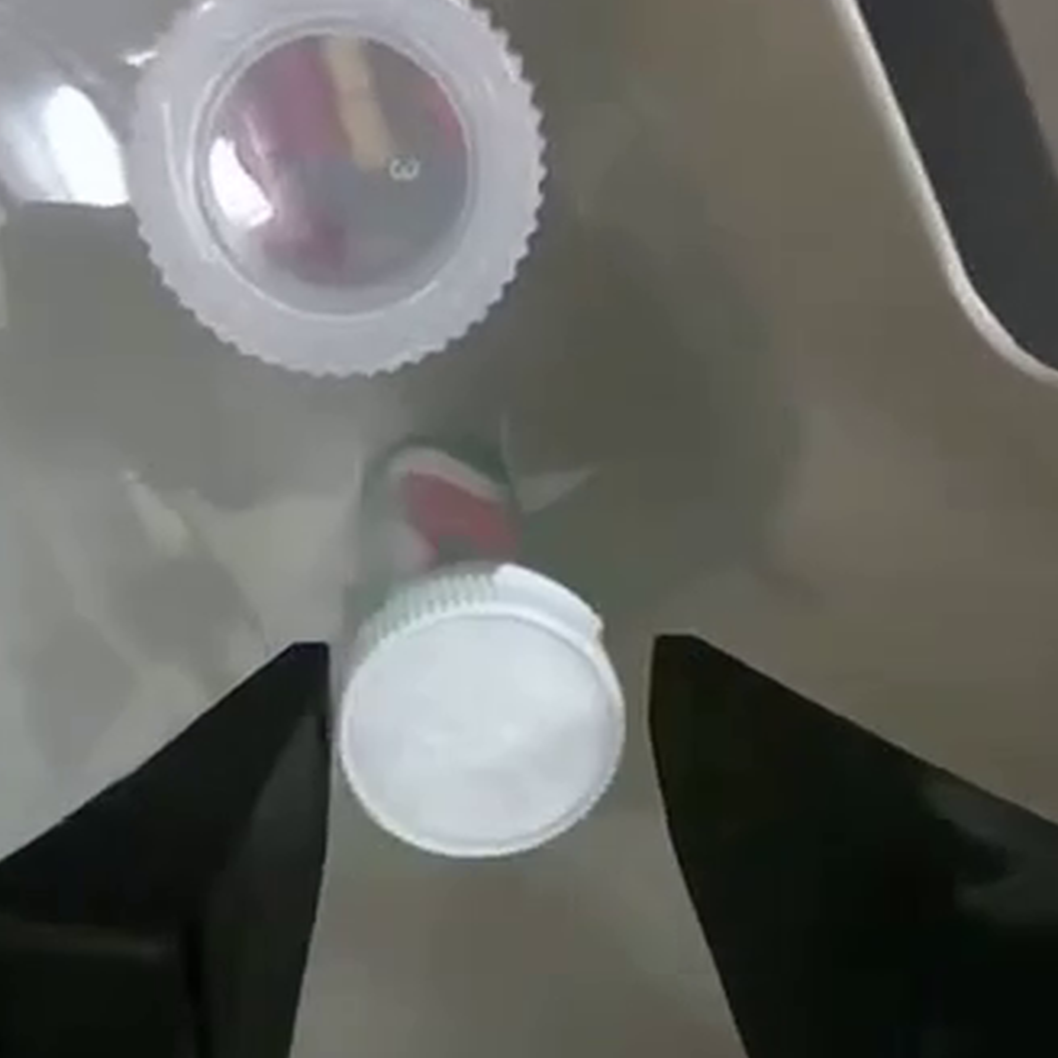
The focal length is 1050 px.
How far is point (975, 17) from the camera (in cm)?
12.9
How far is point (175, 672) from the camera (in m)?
0.148
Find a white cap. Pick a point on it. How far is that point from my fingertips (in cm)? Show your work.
Where the fingertips would meet: at (515, 697), depth ≈ 10.9 cm
White cap: at (479, 733), depth ≈ 9.3 cm
Forward = object depth − fingertip depth = 9.3 − 10.9 = -1.6 cm
Right of the fingertips ≈ -0.5 cm
Down from the fingertips ≈ 0.1 cm
Total distance = √(forward² + right² + down²) = √((-1.6)² + (-0.5)² + 0.1²) = 1.7 cm
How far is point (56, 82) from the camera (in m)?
0.127
